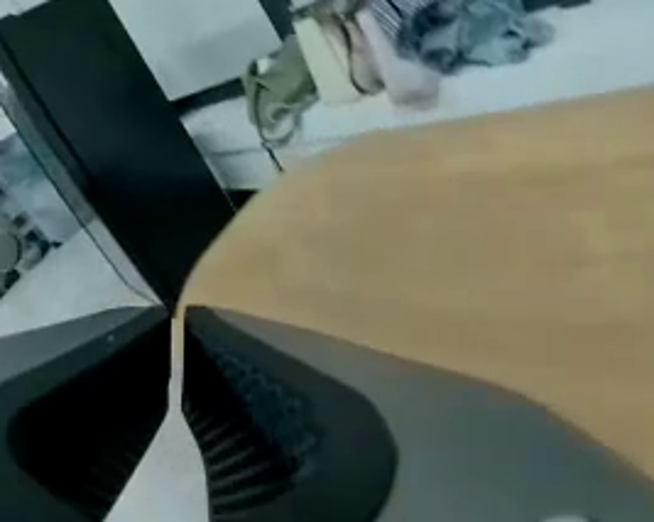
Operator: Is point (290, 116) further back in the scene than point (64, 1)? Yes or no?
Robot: yes
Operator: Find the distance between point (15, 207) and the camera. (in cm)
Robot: Point (15, 207) sits about 168.4 cm away.
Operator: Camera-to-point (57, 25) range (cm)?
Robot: 63.4 cm.
